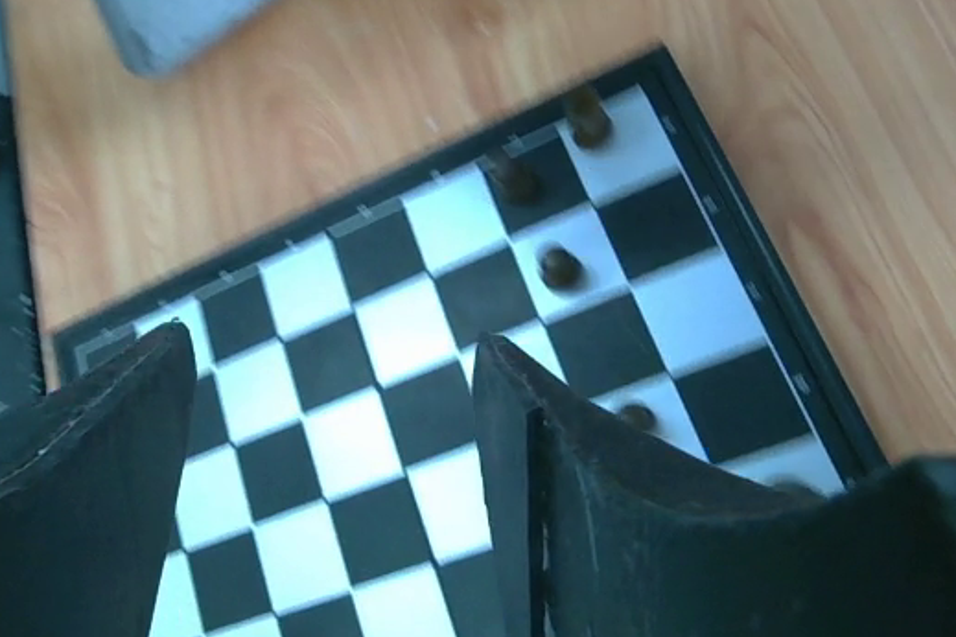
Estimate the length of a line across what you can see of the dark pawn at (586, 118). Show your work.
Actual size ≈ 2.3 cm
Opposite edges: (573, 92), (600, 144)
Apparent size = √((600 − 573)² + (144 − 92)²) = 59 px
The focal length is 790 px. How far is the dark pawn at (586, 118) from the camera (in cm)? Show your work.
Depth = focal length × actual size ÷ apparent size = 790 × 2.3 ÷ 59 = 30.8 cm
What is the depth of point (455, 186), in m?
0.334
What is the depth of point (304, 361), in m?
0.342
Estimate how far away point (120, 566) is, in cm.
10.6
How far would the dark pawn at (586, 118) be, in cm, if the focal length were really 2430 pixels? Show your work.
Depth = focal length × actual size ÷ apparent size = 2430 × 2.3 ÷ 59 = 94.7 cm
